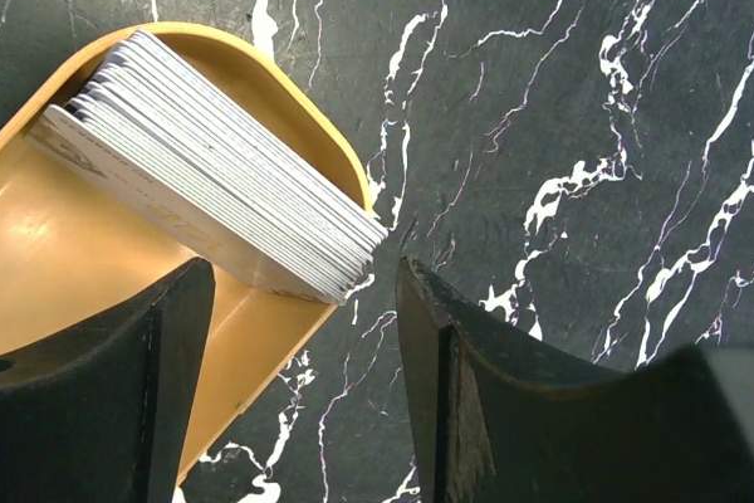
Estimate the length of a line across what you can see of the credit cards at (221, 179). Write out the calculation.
Actual size ≈ 8.4 cm
Endpoints: (86, 84), (360, 276)
Apparent size = sqrt((360 - 86)^2 + (276 - 84)^2) = 335 px
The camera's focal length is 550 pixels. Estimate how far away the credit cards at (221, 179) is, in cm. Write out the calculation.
Depth = focal length * actual size / apparent size = 550 * 8.4 / 335 = 13.8 cm
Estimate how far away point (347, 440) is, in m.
0.24
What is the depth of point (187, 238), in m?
0.17
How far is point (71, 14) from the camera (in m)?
0.16
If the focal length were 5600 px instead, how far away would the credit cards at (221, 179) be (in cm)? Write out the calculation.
Depth = focal length * actual size / apparent size = 5600 * 8.4 / 335 = 140.4 cm
